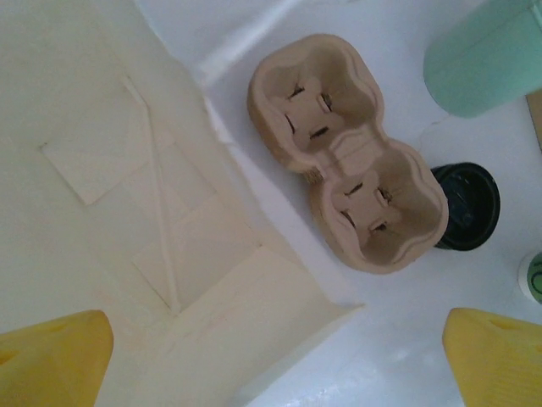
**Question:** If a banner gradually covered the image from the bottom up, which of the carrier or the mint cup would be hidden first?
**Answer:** The carrier

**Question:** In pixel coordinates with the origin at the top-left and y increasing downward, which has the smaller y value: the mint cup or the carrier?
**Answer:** The mint cup

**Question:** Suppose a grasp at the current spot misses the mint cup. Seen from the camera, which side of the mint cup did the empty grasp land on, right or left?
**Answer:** Left

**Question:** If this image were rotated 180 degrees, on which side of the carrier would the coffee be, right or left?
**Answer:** Left

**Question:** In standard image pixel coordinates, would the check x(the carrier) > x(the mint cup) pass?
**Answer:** No

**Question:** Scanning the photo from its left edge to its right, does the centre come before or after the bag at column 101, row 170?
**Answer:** After

